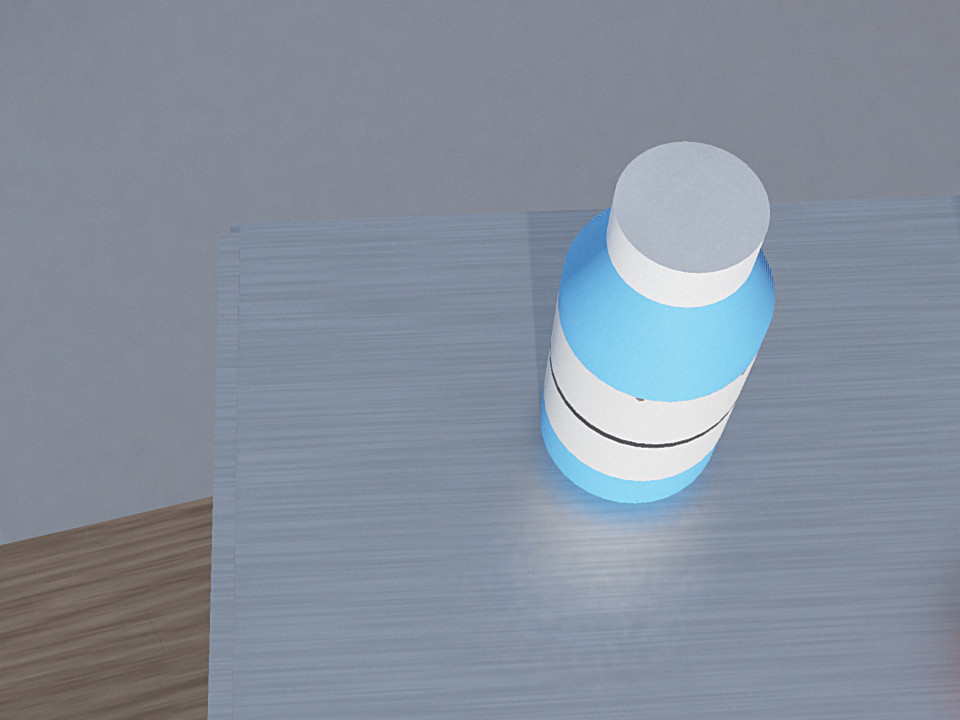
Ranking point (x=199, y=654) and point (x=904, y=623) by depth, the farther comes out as point (x=199, y=654).
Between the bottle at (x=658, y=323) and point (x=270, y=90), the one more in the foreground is the bottle at (x=658, y=323).
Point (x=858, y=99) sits 178.0 cm from the camera.
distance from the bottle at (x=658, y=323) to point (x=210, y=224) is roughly 144.5 cm
